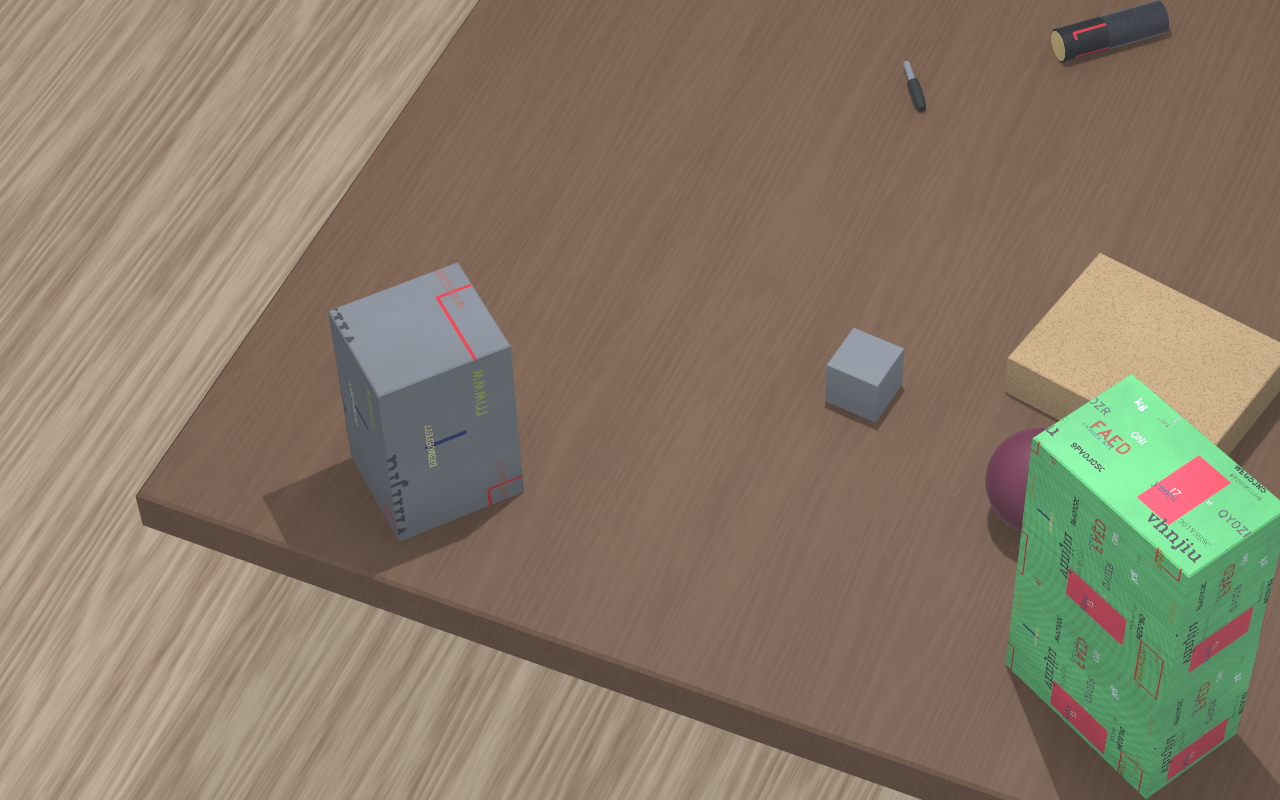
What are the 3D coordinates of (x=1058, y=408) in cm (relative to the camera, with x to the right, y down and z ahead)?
(22.9, 0.5, 161.2)

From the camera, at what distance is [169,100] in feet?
9.532

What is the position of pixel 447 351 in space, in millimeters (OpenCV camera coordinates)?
(-98, -25, 1503)

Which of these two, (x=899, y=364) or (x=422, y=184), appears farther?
(x=422, y=184)

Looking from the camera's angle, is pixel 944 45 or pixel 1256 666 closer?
pixel 1256 666

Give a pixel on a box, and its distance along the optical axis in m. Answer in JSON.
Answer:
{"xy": [1141, 583], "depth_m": 1.358}

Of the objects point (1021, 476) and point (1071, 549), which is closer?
point (1071, 549)

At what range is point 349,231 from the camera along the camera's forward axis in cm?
172.6

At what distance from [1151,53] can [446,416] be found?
0.547m

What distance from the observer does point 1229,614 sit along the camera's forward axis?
4.522 feet

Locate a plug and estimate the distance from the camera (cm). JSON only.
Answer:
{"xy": [915, 88], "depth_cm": 177.9}

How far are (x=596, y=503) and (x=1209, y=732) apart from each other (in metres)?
0.350

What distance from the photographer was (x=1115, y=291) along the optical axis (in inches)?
64.53

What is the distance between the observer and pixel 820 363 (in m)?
1.651

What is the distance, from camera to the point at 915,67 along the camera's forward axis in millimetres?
1802

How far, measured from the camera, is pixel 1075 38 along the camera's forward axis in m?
1.787

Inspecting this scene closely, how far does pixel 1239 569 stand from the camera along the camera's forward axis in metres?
1.352

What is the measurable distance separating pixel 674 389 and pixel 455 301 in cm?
17.0

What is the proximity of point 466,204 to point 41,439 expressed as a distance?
1.004 m
